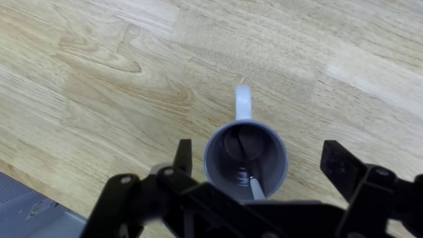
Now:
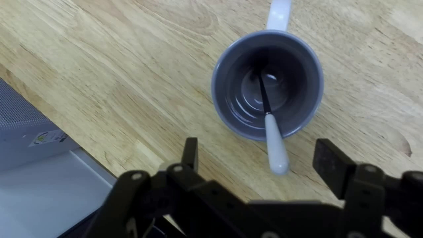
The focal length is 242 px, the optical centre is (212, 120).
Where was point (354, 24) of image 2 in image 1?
[302, 80]
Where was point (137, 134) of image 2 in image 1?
hidden
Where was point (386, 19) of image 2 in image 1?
[325, 72]
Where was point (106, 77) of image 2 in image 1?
[105, 155]
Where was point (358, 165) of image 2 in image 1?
on the gripper
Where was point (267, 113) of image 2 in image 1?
[251, 178]
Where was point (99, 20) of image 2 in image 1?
[90, 108]
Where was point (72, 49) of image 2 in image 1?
[69, 136]
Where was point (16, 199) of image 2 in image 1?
out of view
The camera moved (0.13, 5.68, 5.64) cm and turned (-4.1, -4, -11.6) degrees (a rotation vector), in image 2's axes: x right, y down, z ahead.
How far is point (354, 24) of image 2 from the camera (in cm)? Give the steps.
In image 1: (302, 80)
Lens distortion: small
Corrected for the turn = (302, 80) rotated by (4.1, 4, 11.6) degrees = (331, 82)
Parallax in y = 82 - 24 = 58 px
Pixels from centre = 82 - 120 = -38 px
Depth = (focal length × move down - pixels from centre × move ahead) / parallax = (242 × 5.68 - (-38) × 5.64) / 58 = (1374.56 - (-214.32)) / 58 = 1588.88 / 58 = 27.4 cm
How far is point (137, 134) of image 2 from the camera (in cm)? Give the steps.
In image 1: hidden, so can't triangulate
Estimated depth ≈ 35.2 cm
